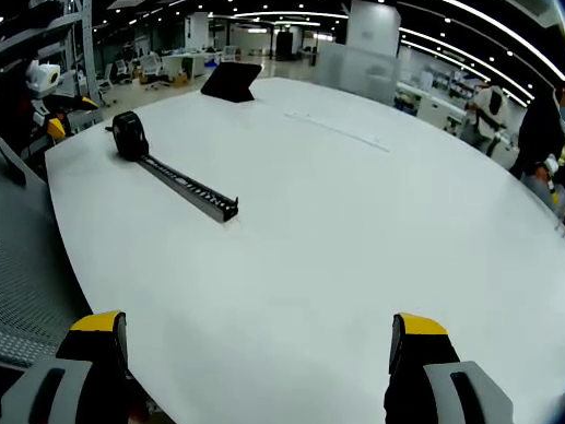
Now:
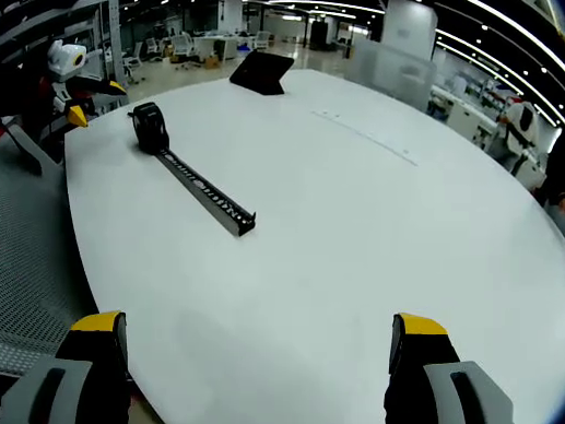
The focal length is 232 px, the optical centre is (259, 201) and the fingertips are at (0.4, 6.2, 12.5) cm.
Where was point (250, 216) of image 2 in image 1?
[233, 202]
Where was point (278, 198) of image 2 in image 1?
[258, 191]
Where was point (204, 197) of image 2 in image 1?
[187, 192]
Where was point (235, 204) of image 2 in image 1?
[217, 194]
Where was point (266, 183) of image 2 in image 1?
[245, 175]
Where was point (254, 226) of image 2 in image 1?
[237, 211]
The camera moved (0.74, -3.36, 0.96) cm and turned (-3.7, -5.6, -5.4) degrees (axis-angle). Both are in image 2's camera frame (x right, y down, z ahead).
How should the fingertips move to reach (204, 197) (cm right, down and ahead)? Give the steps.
Match in image 1: (187, 192)
Lens distortion: small
Corrected for the turn = (187, 192) rotated by (3.7, 5.6, 5.4) degrees = (213, 172)
Parallax in y = 172 - 197 = -25 px
Pixels from centre = 172 - 201 = -29 px
Depth = (focal length * move down - pixels from centre * move ahead) / parallax = (232 * (-3.36) - (-29) * 0.96) / (-25) = (-779.52 - (-27.84)) / (-25) = -751.68 / (-25) = 30.1 cm
Right of the camera ~ -7.3 cm
Down from the camera ~ -0.6 cm
From the fingertips = (right, down, depth) - fingertips = (-7.3, -0.6, 30.1) - (0.4, 6.2, 12.5) = (-7.7, -6.8, 17.6) cm
Would closing now pinch that exact spot? no
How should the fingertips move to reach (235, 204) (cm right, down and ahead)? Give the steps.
Match in image 1: (217, 194)
Lens distortion: small
Corrected for the turn = (217, 194) rotated by (3.7, 5.6, 5.4) degrees = (241, 176)
Parallax in y = 176 - 204 = -28 px
Pixels from centre = 176 - 201 = -25 px
Depth = (focal length * move down - pixels from centre * move ahead) / parallax = (232 * (-3.36) - (-25) * 0.96) / (-28) = (-779.52 - (-24)) / (-28) = -755.52 / (-28) = 27.0 cm
Right of the camera = (x - centre x) * depth / focal length = (235 - 259) * 27.0 / 232 = -2.8 cm
Down from the camera = (y - centre y) * depth / focal length = (204 - 201) * 27.0 / 232 = 0.3 cm
From the fingertips = (right, down, depth) - fingertips = (-2.8, 0.3, 27.0) - (0.4, 6.2, 12.5) = (-3.2, -5.9, 14.5) cm
Would closing now pinch that exact spot? no
